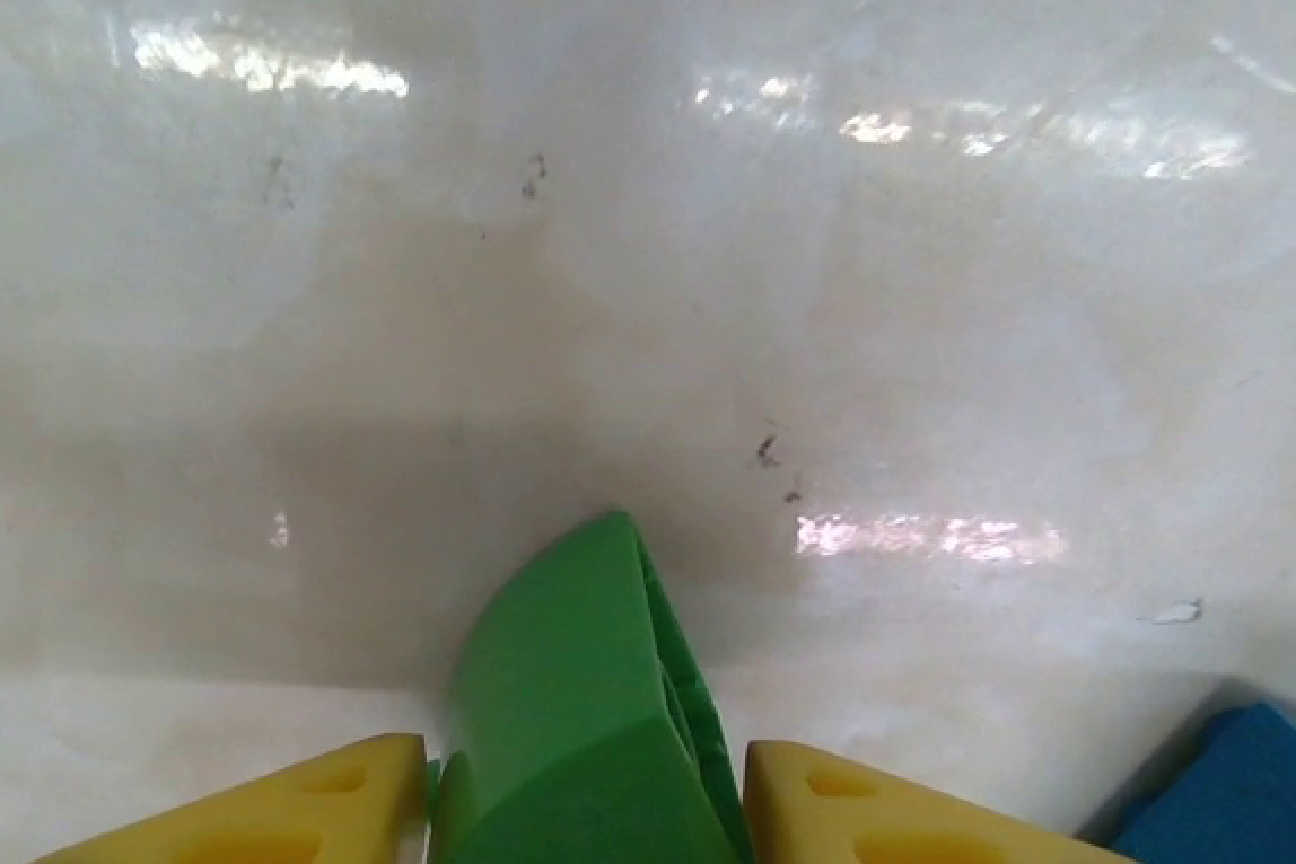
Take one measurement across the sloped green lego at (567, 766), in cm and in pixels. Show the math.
Physical span ≈ 2.8 cm
Endpoints: (439, 792), (720, 736)
Span in pixels = √((720 - 439)² + (792 - 736)²) = 287 px
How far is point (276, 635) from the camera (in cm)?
10.1
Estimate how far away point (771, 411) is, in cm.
9.2
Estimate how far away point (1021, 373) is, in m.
0.092
